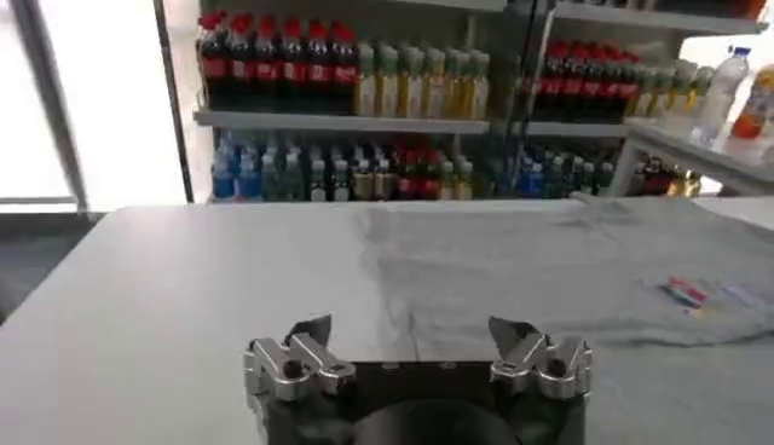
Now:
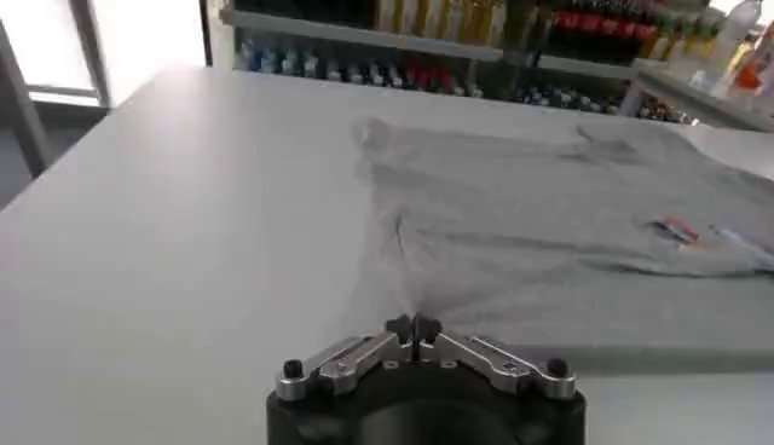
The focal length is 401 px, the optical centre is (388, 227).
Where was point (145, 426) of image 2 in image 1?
out of view
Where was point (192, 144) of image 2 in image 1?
[132, 342]
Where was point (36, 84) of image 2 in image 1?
[9, 197]
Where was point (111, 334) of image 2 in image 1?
out of view
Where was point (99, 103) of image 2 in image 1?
[77, 208]
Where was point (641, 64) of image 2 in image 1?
[631, 123]
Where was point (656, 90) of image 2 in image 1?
[650, 146]
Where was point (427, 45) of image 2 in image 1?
[411, 125]
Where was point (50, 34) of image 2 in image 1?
[26, 147]
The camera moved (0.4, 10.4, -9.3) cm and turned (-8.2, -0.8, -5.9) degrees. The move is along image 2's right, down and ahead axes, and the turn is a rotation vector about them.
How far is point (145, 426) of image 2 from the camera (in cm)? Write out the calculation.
Match in image 1: out of view, so can't triangulate
Estimated depth ≈ 18.0 cm
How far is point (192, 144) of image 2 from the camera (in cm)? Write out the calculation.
Match in image 1: (132, 342)
Lens distortion: small
With the camera's turn undone = (132, 342) rotated by (8.2, 0.8, 5.9) degrees = (139, 256)
Parallax in y = 256 − 144 = 112 px
Pixels from centre = 256 − 227 = 29 px
Depth = (focal length × move down − pixels from centre × move ahead) ÷ parallax = (401 × 10.4 − 29 × (-9.3)) ÷ 112 = (4170.4 − (-269.7)) ÷ 112 = 4440.1 ÷ 112 = 39.6 cm
